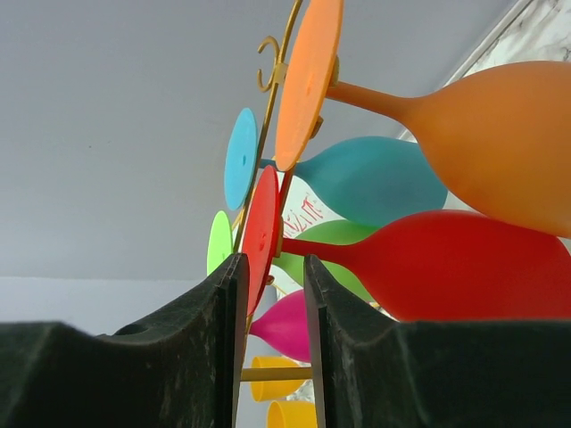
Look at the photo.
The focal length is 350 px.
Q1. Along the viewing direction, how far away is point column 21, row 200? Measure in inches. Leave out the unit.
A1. 24.5

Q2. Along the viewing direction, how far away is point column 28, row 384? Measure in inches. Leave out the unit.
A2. 1.2

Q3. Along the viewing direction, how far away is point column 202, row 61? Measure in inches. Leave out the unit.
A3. 17.6

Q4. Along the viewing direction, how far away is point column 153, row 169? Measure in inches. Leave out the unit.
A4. 23.9

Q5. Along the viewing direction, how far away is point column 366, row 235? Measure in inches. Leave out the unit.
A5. 12.2

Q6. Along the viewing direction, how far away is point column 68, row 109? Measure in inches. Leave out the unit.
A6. 18.6

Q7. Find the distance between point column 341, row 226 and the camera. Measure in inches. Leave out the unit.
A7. 12.5

